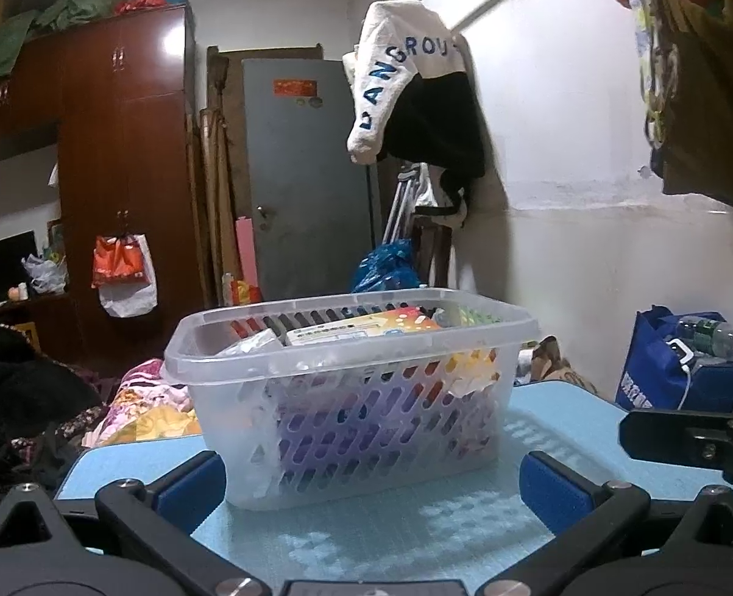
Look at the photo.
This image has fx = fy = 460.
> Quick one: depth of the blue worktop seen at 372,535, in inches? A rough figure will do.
Approximately 11 inches.
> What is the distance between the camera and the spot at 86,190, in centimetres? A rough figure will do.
Close to 212 centimetres.
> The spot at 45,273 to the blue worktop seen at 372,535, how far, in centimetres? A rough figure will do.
Approximately 270 centimetres.
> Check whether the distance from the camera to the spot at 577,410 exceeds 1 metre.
no
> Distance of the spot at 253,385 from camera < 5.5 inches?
no
